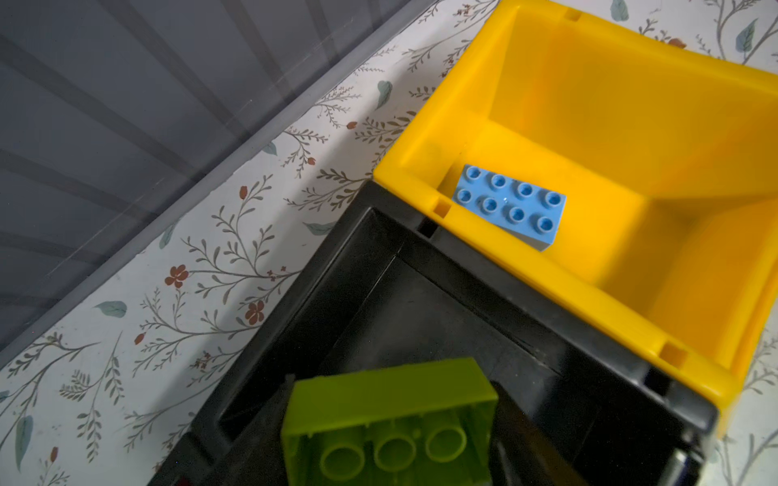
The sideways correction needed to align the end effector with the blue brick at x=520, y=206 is 8 centimetres to the right.
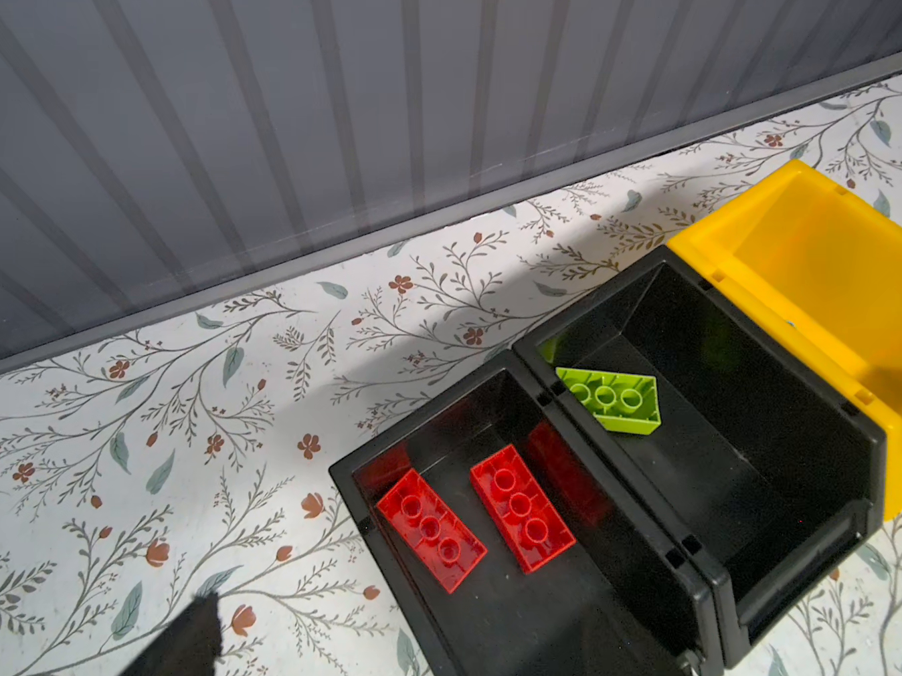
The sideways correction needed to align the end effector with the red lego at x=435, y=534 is 2 centimetres to the right.
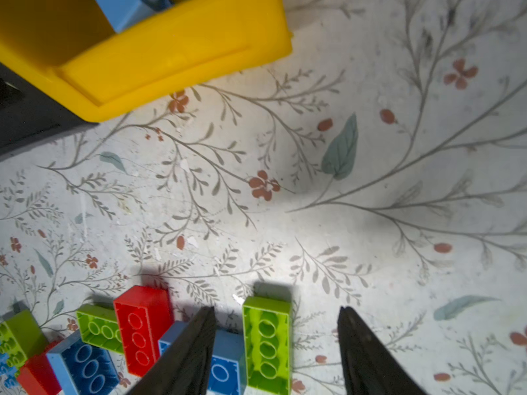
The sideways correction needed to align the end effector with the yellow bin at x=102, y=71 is 8 centimetres to the left.
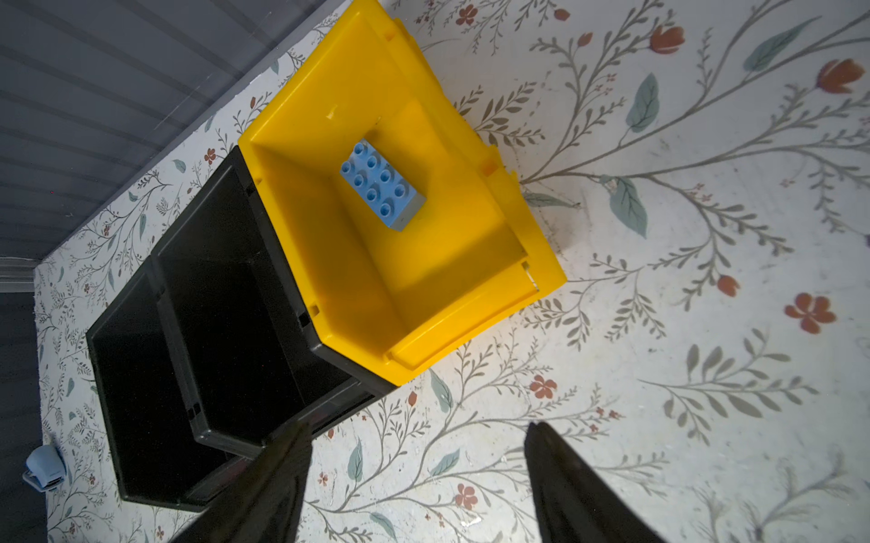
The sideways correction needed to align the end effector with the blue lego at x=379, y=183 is 3 centimetres to the left.
